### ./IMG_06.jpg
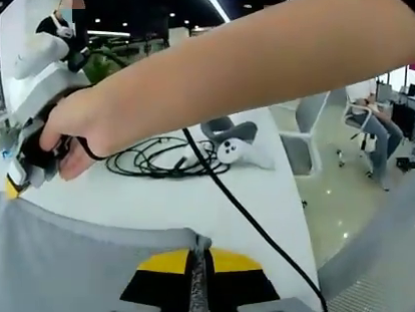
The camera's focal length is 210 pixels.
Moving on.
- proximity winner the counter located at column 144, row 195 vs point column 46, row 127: point column 46, row 127
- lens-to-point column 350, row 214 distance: 55.2 inches
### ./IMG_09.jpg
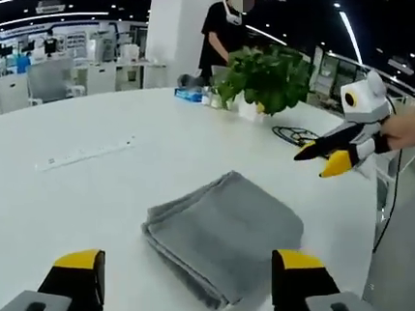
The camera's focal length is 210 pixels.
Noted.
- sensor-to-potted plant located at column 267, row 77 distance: 27.0 inches
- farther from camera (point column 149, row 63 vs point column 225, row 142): point column 149, row 63
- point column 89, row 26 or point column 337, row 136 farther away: point column 89, row 26
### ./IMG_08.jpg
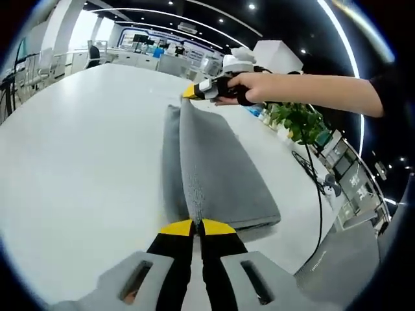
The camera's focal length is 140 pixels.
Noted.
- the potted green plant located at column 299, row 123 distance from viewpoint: 23.7 inches
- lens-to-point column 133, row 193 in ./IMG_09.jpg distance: 13.2 inches
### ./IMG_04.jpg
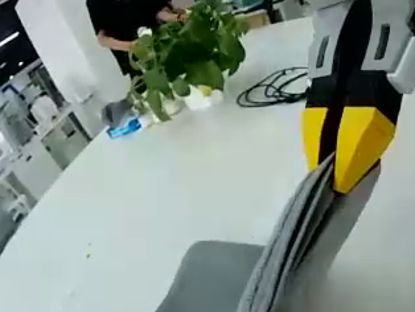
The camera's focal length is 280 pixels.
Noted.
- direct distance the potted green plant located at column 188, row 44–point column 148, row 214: 16.6 inches
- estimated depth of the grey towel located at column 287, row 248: 4.3 inches
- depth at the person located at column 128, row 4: 60.0 inches
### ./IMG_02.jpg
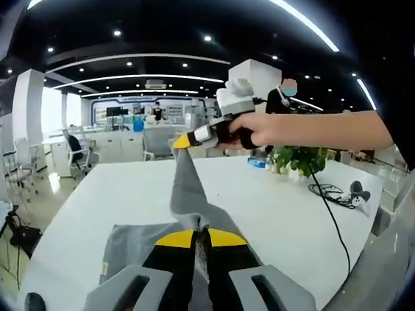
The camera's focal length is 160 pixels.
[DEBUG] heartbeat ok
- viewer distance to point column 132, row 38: 91.5 inches
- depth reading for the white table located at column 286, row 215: 19.6 inches
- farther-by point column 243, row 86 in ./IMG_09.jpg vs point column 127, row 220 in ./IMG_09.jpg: 17.3 inches
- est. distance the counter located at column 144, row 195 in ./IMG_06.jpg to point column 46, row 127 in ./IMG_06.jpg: 10.7 inches
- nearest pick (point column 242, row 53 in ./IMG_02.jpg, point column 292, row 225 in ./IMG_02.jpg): point column 292, row 225 in ./IMG_02.jpg
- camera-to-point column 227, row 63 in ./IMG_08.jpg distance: 9.5 inches
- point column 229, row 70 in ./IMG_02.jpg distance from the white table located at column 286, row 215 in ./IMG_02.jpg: 181.5 inches
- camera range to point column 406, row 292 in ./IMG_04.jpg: 8.3 inches
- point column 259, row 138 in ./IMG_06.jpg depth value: 25.5 inches
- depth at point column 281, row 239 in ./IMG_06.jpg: 11.2 inches
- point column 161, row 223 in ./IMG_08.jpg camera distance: 5.3 inches
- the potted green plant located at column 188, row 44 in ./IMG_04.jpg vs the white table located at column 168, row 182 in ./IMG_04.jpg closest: the white table
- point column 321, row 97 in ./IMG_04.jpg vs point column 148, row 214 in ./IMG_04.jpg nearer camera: point column 321, row 97 in ./IMG_04.jpg
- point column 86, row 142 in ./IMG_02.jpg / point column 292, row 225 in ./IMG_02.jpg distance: 112.2 inches
